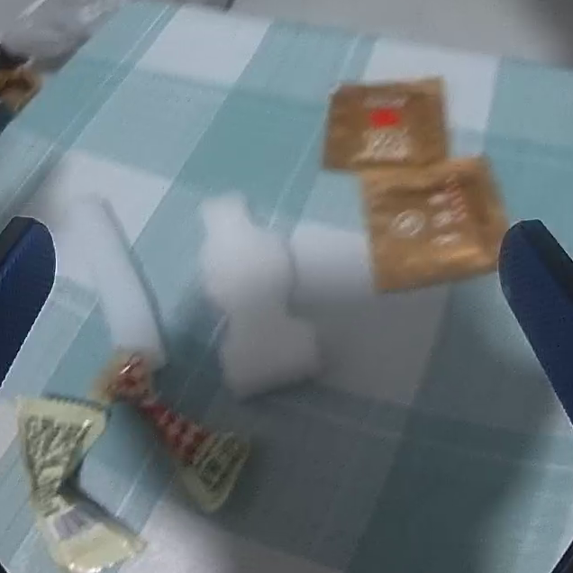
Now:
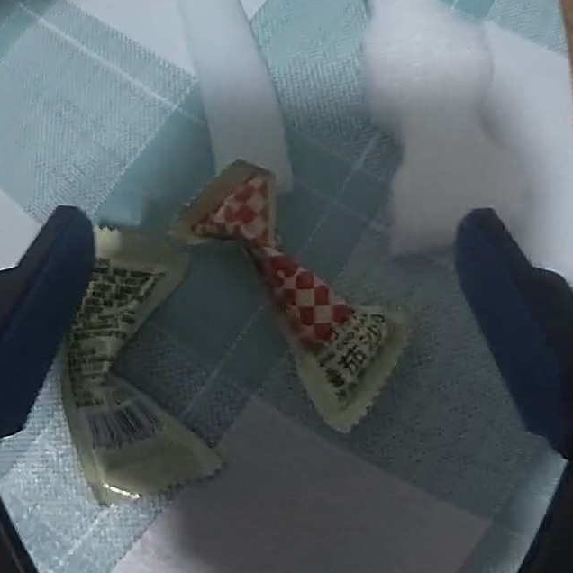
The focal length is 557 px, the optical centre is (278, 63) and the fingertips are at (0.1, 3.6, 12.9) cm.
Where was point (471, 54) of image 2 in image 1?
[274, 258]
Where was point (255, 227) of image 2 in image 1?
[138, 389]
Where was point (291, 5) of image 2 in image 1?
[160, 230]
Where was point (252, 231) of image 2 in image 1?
[136, 391]
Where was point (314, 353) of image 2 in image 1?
[189, 465]
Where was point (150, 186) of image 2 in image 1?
[77, 368]
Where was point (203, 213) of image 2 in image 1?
[108, 383]
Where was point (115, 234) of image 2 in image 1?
[56, 401]
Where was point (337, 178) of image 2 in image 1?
[197, 352]
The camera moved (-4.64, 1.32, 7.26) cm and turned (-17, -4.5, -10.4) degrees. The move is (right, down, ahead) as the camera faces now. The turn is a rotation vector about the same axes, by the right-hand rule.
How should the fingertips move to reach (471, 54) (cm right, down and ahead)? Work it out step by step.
In image 1: (274, 258)
Lens distortion: small
With the camera's turn undone = (274, 258) rotated by (17, 4.5, 10.4) degrees = (298, 86)
Parallax in x = 298 − 471 = -173 px
Pixels from centre = 298 − 278 = 20 px
Depth = (focal length × move right − pixels from centre × move ahead) / parallax = (557 × (-4.64) − 20 × 7.26) / (-173) = (-2584.48 − 145.2) / (-173) = -2729.68 / (-173) = 15.8 cm
Right of the camera ≈ 5.7 cm
Down from the camera ≈ -0.3 cm
Offset = (right, down, depth) − fingertips = (5.7, -0.3, 15.8) − (0.1, 3.6, 12.9) = (5.6, -3.9, 2.9) cm
Would the fingertips close on that exact spot? no
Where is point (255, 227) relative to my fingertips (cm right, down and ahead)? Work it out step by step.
In image 1: (138, 389)
Lens distortion: too large to triangulate
Depth ≈ 13.1 cm
Right of the camera ≈ -0.6 cm
Down from the camera ≈ 4.0 cm
Offset = (right, down, depth) − fingertips = (-0.6, 4.0, 13.1) − (0.1, 3.6, 12.9) = (-0.7, 0.4, 0.2) cm
Would the fingertips close on that exact spot? yes
